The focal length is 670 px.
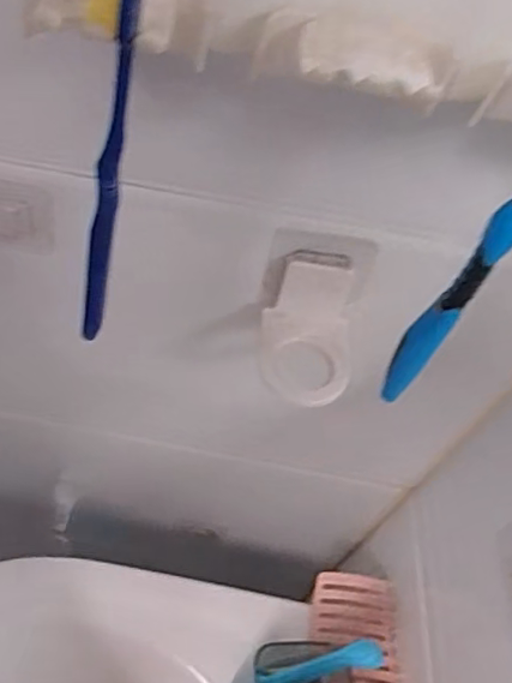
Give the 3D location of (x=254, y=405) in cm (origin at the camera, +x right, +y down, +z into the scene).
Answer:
(-0.5, 4.8, 54.8)

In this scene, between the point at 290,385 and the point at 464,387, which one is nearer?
the point at 290,385

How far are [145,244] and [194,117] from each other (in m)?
0.116

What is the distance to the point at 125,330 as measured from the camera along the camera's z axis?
481 mm

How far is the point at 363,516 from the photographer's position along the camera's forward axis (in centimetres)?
69.7

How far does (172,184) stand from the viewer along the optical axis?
0.368m

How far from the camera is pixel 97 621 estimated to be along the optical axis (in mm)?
591

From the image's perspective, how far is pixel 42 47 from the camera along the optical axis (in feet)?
0.917

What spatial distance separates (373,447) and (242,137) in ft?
1.110

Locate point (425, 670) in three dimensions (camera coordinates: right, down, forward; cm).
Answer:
(13.5, 27.3, 62.3)

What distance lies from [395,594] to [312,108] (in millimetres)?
480

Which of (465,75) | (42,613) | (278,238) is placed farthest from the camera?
(42,613)

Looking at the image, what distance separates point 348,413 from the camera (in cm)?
55.1

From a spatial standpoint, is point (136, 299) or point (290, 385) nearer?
point (290, 385)

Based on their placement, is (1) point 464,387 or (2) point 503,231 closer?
(2) point 503,231

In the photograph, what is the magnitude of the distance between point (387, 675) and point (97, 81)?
0.533m

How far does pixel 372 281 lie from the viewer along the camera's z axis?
41.8cm

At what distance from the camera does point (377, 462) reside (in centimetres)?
61.0

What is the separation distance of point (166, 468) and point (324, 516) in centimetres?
16.9

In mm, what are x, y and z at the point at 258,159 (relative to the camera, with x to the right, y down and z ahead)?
(0, -95, 344)

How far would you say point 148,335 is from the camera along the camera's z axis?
485 mm

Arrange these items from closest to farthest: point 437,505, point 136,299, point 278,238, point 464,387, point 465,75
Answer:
point 465,75
point 278,238
point 136,299
point 464,387
point 437,505

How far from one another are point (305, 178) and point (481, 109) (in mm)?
124
